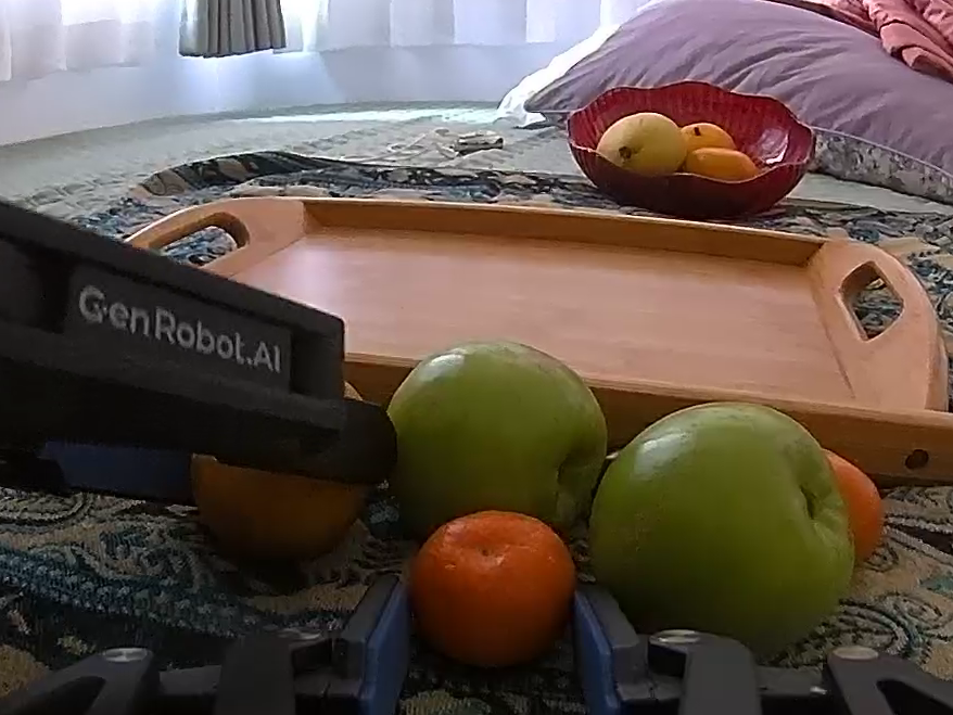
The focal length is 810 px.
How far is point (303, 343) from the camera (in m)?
0.11
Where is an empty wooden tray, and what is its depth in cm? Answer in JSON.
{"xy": [585, 296], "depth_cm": 37.8}
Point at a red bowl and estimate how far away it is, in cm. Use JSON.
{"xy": [780, 144], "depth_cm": 66.8}
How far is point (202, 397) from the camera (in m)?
0.09
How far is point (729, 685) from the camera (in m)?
0.08
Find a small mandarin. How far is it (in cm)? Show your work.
Location: (493, 586)
Opposite edges: (491, 510), (491, 667)
Size in the image = 667 - 510 = 157 px
Physical size ≈ 3.1 cm
Distance = focal length * physical size / size in the image = 810 * 3.1 / 157 = 16.0 cm
